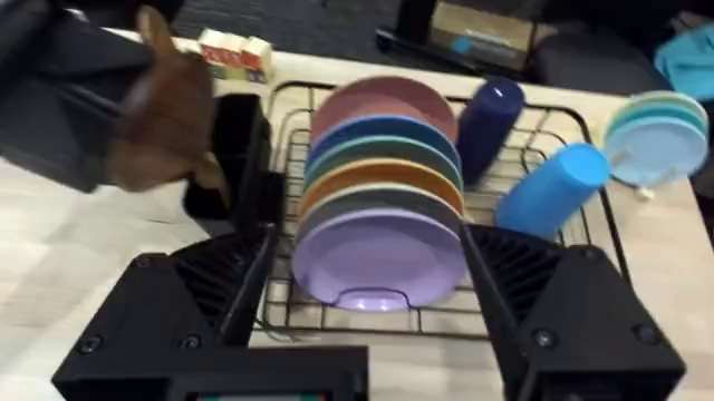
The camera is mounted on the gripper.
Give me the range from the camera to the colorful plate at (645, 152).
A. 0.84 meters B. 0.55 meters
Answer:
B. 0.55 meters
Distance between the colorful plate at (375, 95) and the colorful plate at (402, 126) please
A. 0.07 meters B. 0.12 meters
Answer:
A. 0.07 meters
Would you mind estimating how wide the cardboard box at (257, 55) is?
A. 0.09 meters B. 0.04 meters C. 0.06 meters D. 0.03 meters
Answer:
B. 0.04 meters
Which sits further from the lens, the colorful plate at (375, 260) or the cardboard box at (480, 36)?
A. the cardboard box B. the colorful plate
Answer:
A. the cardboard box
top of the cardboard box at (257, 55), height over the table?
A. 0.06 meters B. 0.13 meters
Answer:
A. 0.06 meters
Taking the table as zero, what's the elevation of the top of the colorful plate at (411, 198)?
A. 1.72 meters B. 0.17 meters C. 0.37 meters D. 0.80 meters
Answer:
B. 0.17 meters
